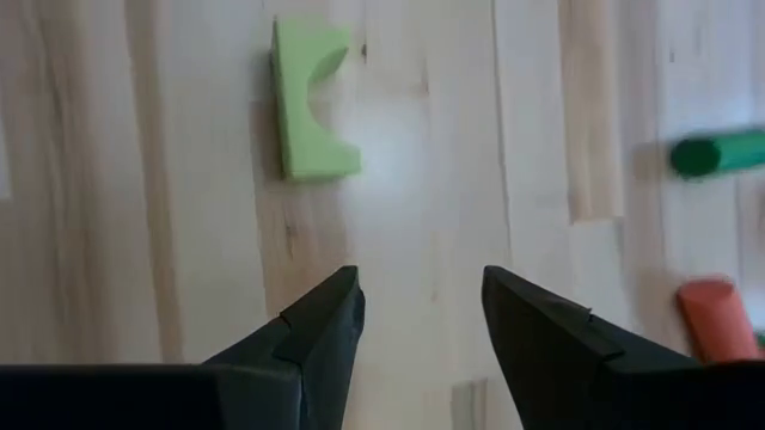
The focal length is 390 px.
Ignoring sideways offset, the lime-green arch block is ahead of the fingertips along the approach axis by 7 centimeters.
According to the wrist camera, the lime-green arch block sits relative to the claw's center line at 6 centimeters up.
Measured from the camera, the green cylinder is 24 centimeters away.
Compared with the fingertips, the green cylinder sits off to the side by 19 centimeters right.
